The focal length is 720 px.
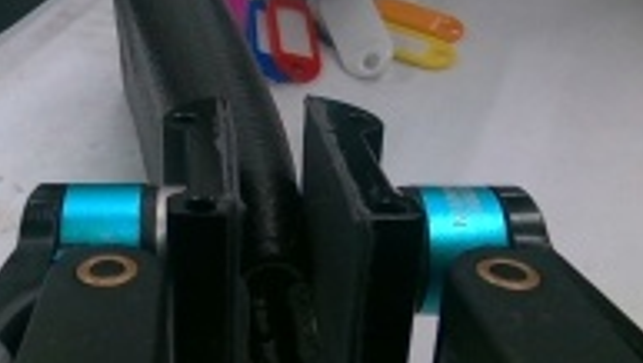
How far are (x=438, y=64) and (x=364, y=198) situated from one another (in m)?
0.23

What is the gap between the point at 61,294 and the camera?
6.7 centimetres

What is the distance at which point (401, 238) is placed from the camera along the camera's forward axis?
8.3 cm

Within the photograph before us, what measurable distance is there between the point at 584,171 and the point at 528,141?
0.02 metres

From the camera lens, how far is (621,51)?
1.101 ft

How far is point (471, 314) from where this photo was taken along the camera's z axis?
0.239 ft

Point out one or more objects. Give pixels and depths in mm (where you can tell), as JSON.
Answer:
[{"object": "key ring", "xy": [341, 31]}, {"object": "long black leather wallet", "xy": [191, 38], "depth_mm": 156}]

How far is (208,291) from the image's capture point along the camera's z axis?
0.09m

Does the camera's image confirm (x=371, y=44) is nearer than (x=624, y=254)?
No

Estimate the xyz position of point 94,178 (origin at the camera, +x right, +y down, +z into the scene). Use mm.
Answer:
(-78, -1, 241)

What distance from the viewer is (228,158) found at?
94mm

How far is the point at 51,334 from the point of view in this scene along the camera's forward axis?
6.2cm

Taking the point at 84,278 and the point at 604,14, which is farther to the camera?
the point at 604,14

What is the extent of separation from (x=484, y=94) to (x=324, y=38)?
7.0 cm

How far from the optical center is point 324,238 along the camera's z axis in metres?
0.10

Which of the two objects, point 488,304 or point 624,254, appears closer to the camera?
point 488,304

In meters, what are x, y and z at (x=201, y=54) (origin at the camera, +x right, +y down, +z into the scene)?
(-0.026, -0.027, 0.152)

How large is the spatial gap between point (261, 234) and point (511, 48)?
25.2cm
